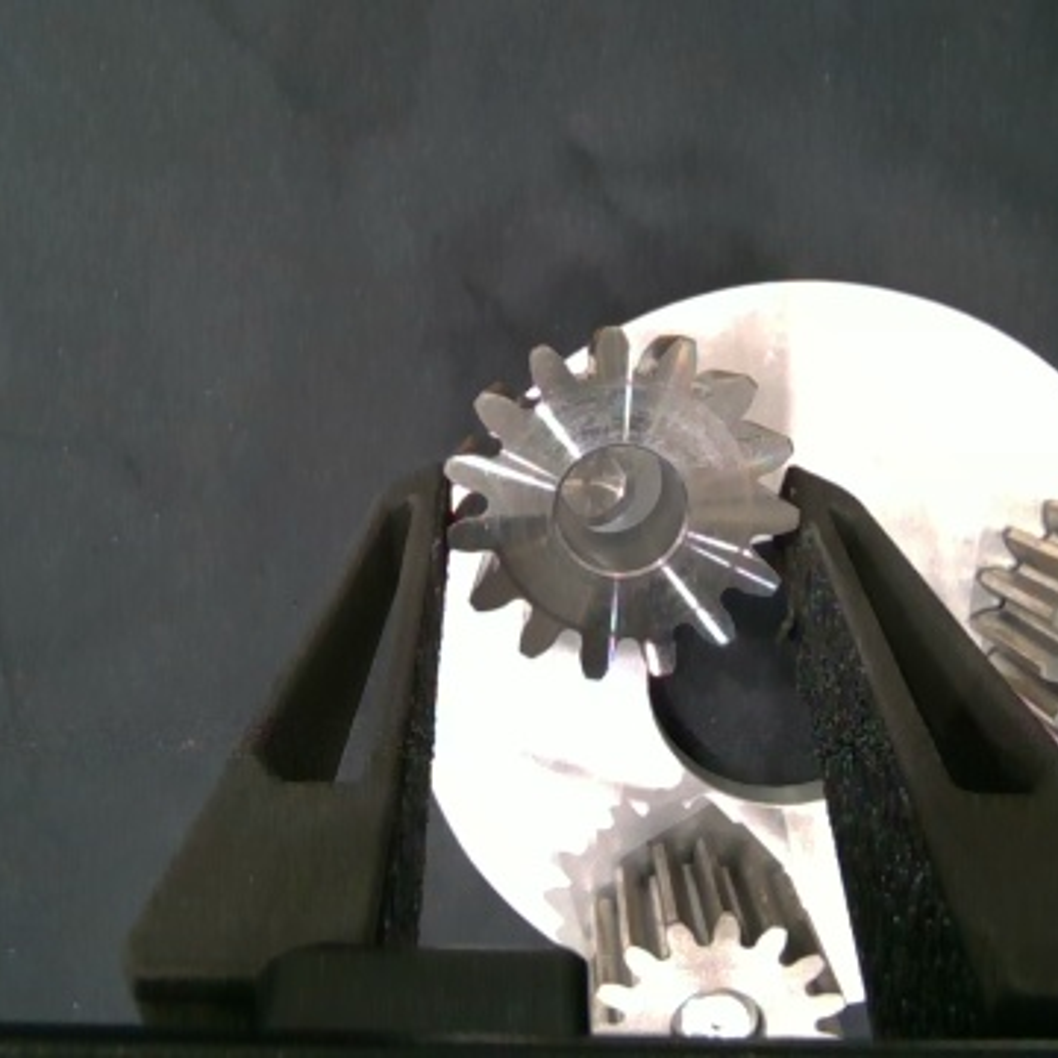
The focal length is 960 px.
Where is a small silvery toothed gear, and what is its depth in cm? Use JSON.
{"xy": [697, 924], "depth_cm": 16.0}
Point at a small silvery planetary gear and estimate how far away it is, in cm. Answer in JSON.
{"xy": [633, 509], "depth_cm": 11.2}
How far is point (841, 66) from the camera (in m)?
0.16
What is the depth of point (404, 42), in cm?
16.0
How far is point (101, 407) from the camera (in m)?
0.17
